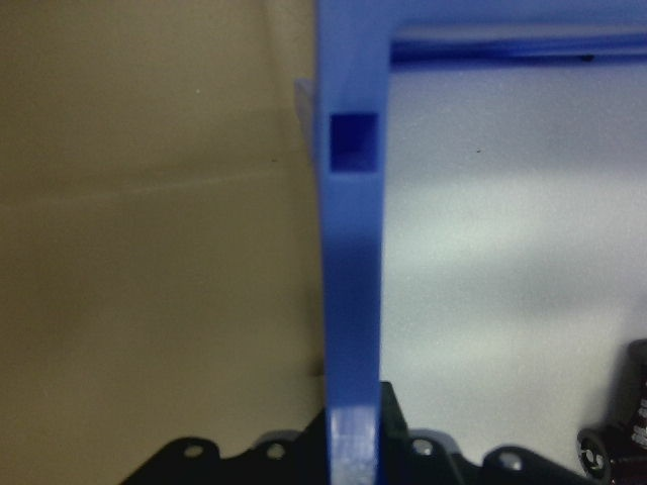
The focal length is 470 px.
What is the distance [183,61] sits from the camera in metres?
0.24

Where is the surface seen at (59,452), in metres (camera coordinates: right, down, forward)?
(-0.171, 0.134, 0.296)

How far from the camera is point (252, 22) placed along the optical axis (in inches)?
9.30

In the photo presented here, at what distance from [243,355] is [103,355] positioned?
0.08 meters

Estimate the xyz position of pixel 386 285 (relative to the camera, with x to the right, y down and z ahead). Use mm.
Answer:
(35, 26, 280)

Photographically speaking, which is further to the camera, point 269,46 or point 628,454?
point 628,454

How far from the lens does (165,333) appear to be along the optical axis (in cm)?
27.9

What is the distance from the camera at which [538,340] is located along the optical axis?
0.30m

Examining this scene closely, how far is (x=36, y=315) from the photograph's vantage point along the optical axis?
0.27 meters

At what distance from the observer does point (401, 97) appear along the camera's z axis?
250 mm

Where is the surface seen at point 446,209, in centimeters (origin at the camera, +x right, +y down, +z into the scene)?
(6.9, -1.9, 27.0)

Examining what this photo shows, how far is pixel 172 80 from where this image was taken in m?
0.24

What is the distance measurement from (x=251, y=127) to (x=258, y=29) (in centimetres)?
4.9

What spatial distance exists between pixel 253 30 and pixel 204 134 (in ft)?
0.19

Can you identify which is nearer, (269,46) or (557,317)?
(269,46)

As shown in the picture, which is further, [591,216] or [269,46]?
[591,216]

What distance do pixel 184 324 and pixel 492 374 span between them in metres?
0.20

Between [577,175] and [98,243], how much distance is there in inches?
10.86

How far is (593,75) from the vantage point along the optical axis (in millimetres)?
254

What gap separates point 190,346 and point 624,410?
11.56 inches

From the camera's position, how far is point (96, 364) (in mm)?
281
